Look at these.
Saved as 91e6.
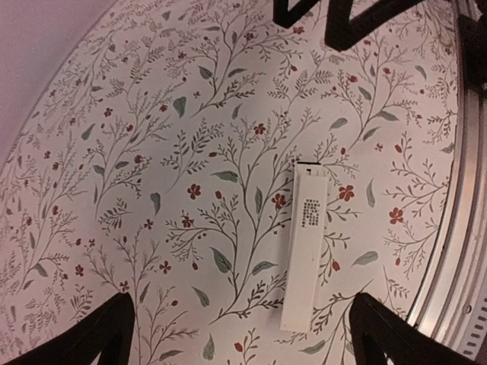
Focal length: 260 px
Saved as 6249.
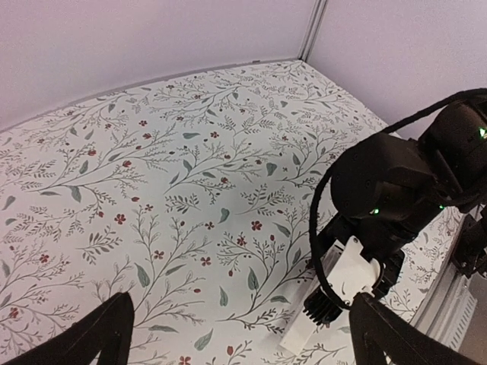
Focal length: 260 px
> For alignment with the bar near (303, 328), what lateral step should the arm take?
right: 7.2cm
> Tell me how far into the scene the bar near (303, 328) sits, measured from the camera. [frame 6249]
~26.4cm
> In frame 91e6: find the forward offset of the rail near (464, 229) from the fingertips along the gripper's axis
~11.6cm
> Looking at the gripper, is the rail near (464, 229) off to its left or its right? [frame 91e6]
right
